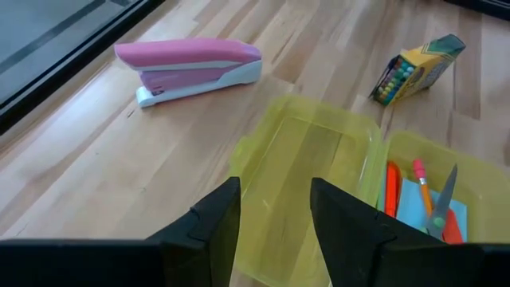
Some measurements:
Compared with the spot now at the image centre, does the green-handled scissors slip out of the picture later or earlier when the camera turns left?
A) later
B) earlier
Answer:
B) earlier
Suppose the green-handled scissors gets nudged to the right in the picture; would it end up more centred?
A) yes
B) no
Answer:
B) no
